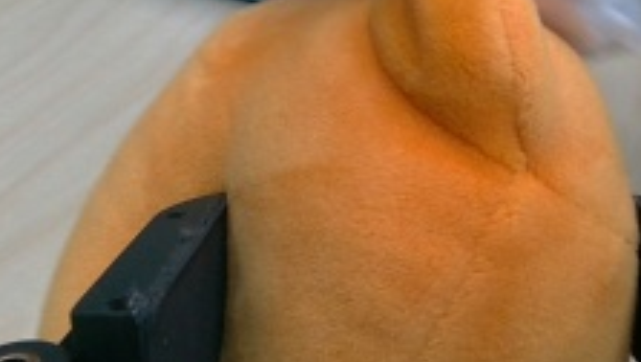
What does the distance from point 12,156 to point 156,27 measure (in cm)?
11.0

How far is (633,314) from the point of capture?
8.5cm

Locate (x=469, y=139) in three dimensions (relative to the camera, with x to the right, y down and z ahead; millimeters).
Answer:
(19, -5, 76)

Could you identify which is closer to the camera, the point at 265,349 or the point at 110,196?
the point at 265,349

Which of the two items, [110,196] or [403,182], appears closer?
[403,182]

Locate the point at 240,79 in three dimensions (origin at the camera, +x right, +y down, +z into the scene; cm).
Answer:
(-1.3, -1.7, 10.9)

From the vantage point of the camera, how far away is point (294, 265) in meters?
0.079

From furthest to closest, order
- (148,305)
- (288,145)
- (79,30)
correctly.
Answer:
(79,30), (288,145), (148,305)

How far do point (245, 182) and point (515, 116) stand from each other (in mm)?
37

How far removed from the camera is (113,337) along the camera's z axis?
0.212 ft

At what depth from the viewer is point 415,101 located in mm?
78

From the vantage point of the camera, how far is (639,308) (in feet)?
0.288

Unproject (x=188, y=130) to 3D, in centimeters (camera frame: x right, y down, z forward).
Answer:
(-2.0, -0.8, 9.8)

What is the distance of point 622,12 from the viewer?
0.092 m

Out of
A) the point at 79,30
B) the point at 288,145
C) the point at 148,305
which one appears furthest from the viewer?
the point at 79,30

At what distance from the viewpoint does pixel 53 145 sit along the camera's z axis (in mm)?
274

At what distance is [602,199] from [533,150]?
12 mm

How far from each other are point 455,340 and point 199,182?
0.150 feet

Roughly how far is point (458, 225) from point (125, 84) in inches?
10.27

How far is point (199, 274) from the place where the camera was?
0.078m

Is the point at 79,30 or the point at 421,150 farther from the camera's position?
the point at 79,30

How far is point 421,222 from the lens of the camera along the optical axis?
7.5 cm

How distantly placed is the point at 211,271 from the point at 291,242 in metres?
0.012
